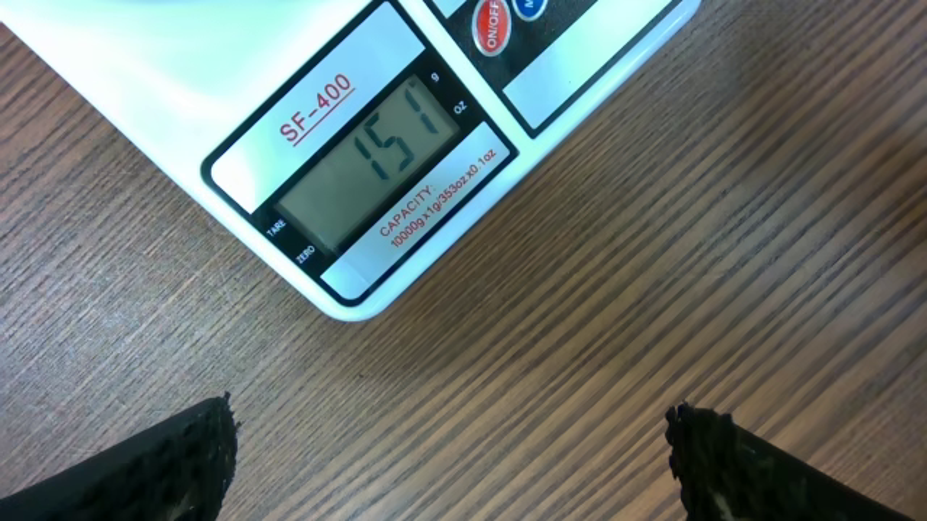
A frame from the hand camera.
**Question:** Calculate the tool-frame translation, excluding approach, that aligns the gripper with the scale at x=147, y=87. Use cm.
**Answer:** left: 7.7 cm; up: 6.0 cm

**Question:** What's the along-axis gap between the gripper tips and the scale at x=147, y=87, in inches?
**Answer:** approximately 2.0 in

